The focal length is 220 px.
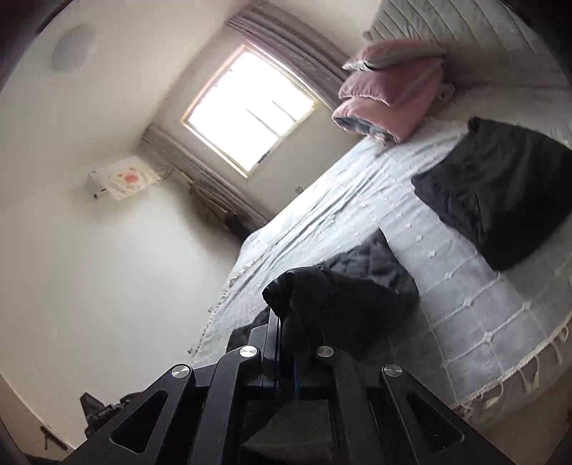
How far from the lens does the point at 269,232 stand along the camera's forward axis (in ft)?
5.287

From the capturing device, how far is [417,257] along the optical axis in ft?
1.280

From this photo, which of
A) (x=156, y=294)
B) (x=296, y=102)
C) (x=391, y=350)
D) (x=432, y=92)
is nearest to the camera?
(x=391, y=350)

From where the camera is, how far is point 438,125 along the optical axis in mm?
631

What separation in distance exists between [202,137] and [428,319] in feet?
9.543

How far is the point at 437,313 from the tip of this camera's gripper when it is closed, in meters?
0.281

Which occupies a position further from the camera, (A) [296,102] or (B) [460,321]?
(A) [296,102]

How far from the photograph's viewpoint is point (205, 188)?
2529 mm

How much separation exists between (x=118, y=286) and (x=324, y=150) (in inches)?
97.18

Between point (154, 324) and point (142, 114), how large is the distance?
2406 millimetres

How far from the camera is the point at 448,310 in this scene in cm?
26.2

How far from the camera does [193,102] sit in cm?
214.2

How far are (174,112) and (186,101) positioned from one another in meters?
0.229

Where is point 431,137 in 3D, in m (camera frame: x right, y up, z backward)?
(0.542, 0.416, -0.626)

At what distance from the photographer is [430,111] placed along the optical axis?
0.717 meters

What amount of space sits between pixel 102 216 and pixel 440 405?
2337 mm

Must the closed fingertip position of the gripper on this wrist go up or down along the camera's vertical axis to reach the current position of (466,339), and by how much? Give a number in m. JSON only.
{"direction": "down", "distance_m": 0.087}

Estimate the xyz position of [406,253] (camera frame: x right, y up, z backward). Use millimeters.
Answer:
(254, -12, -425)

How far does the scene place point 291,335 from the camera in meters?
0.086

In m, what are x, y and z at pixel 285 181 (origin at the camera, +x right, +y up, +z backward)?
(-0.021, 0.796, -2.570)

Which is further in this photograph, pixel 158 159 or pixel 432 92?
pixel 158 159

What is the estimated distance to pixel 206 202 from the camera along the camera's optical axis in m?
2.534

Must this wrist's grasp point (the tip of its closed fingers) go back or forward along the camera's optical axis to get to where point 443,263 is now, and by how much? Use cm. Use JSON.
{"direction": "forward", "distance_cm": 19.6}

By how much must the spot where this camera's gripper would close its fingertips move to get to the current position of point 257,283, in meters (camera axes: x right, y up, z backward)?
(-0.144, -0.133, -0.926)

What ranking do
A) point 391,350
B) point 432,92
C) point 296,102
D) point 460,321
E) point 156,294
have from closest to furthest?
point 460,321 → point 391,350 → point 432,92 → point 156,294 → point 296,102

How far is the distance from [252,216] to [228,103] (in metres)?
1.488

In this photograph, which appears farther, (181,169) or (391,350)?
(181,169)
